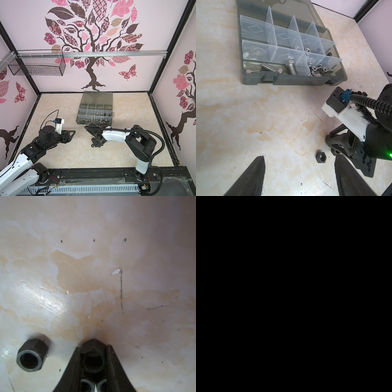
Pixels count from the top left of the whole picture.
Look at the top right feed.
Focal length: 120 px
[request] Robot, is the organizer case @ 292,80 under 0.1 metres from your finger tips? Write 1 for yes and 0 for no.
[reply] 0
